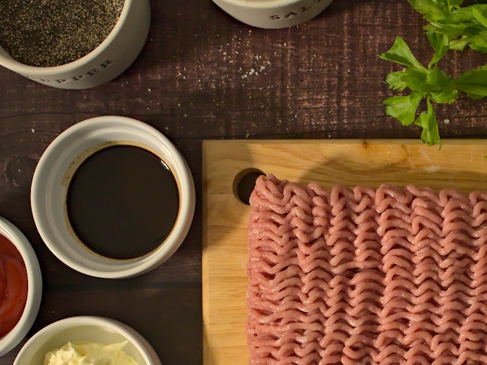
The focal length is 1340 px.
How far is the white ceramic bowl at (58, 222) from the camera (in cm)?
78.1
